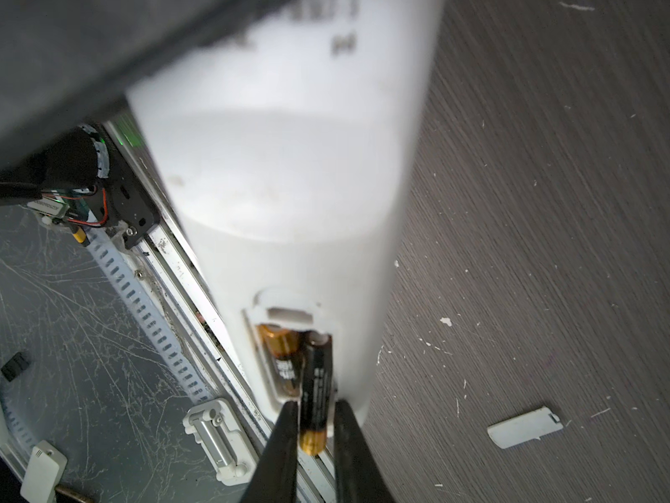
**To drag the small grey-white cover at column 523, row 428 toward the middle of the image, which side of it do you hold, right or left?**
left

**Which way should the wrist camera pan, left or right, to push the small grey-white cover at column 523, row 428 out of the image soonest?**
left

